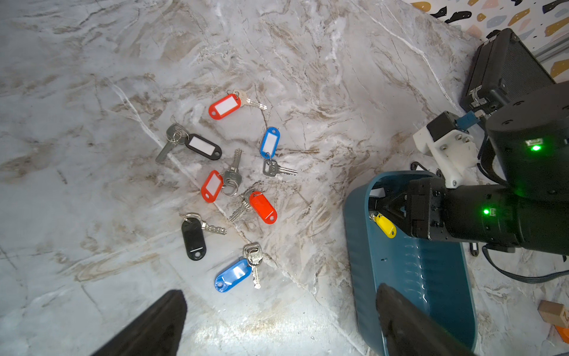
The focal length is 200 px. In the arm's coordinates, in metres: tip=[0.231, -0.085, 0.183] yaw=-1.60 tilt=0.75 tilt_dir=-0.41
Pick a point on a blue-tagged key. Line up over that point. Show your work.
Blue-tagged key: at (271, 137)
Where the gripper would land: (237, 256)
Gap right in the picture ≈ 0.041 m
Gap up in the picture ≈ 0.155 m
Picture right, in the arm's axes = (cos(yaw), sin(yaw)) = (cos(-1.60), sin(-1.60)) = (-0.029, -1.000)
Picture up, in the arm's axes = (-sin(yaw), cos(yaw)) = (1.000, -0.029)
Move = gap right * picture right + gap up * picture up = 0.041 * (-0.029, -1.000) + 0.155 * (1.000, -0.029) = (0.154, -0.045) m
New position = tip + move = (0.231, -0.085) + (0.154, -0.045) = (0.385, -0.130) m
Distance to move = sqrt(0.154^2 + (-0.045)^2) = 0.160 m
Lined up before moving (within 0.02 m)? 0.160 >= 0.02, so no
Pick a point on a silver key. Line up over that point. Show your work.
Silver key: at (176, 134)
Where the gripper would land: (237, 256)
Gap right in the picture ≈ -0.083 m
Gap up in the picture ≈ 0.144 m
Picture right, in the arm's axes = (cos(yaw), sin(yaw)) = (cos(-1.60), sin(-1.60)) = (-0.029, -1.000)
Picture up, in the arm's axes = (-sin(yaw), cos(yaw)) = (1.000, -0.029)
Move = gap right * picture right + gap up * picture up = -0.083 * (-0.029, -1.000) + 0.144 * (1.000, -0.029) = (0.146, 0.079) m
New position = tip + move = (0.231, -0.085) + (0.146, 0.079) = (0.377, -0.006) m
Distance to move = sqrt(0.146^2 + 0.079^2) = 0.166 m
Lined up before moving (within 0.02 m)? 0.166 >= 0.02, so no
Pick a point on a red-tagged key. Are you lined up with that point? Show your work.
Red-tagged key: at (212, 186)
Where the gripper would land: (237, 256)
Gap right in the picture ≈ -0.035 m
Gap up in the picture ≈ 0.079 m
Picture right, in the arm's axes = (cos(yaw), sin(yaw)) = (cos(-1.60), sin(-1.60)) = (-0.029, -1.000)
Picture up, in the arm's axes = (-sin(yaw), cos(yaw)) = (1.000, -0.029)
Move = gap right * picture right + gap up * picture up = -0.035 * (-0.029, -1.000) + 0.079 * (1.000, -0.029) = (0.080, 0.033) m
New position = tip + move = (0.231, -0.085) + (0.080, 0.033) = (0.311, -0.052) m
Distance to move = sqrt(0.080^2 + 0.033^2) = 0.087 m
Lined up (within 0.02 m)? 0.087 >= 0.02, so no
